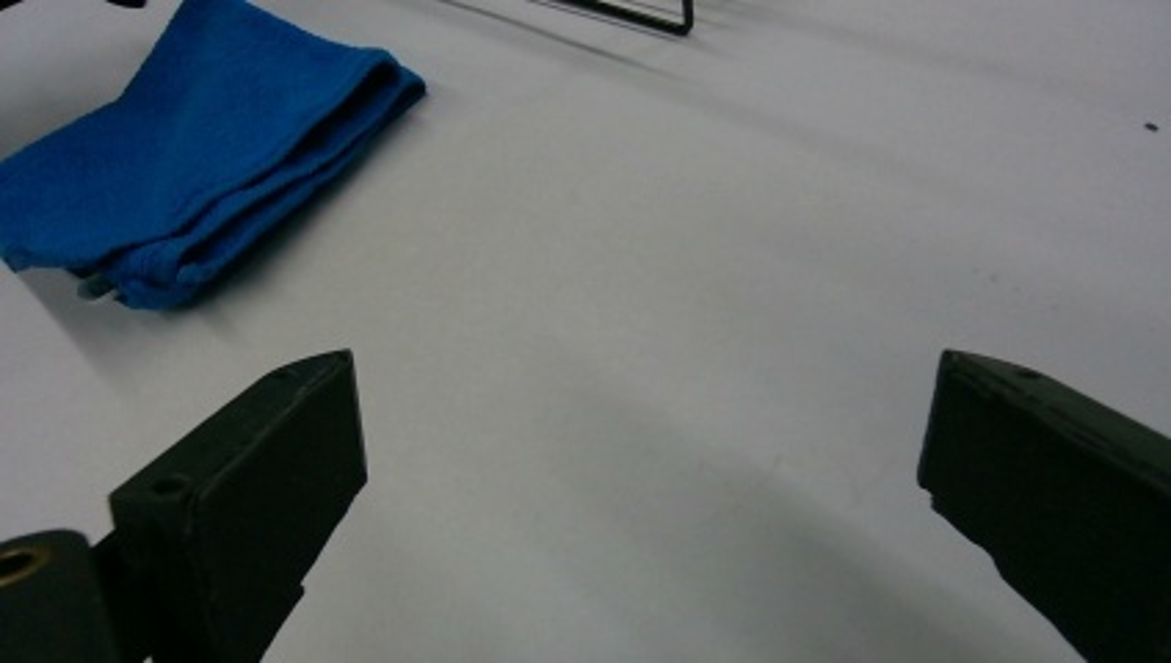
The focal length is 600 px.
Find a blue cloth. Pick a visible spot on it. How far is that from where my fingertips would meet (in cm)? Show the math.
Where the fingertips would meet: at (631, 366), depth ≈ 11.2 cm
Blue cloth: at (208, 136), depth ≈ 24.6 cm
Ahead = object depth − fingertip depth = 24.6 − 11.2 = 13.4 cm
Right of the fingertips ≈ -16.4 cm
Down from the fingertips ≈ -8.7 cm
Straight-line distance = √(ahead² + right² + down²) = √(13.4² + (-16.4)² + (-8.7)²) = 22.9 cm
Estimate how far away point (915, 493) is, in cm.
13.2
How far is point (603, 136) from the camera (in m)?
0.225
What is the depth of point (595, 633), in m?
0.127
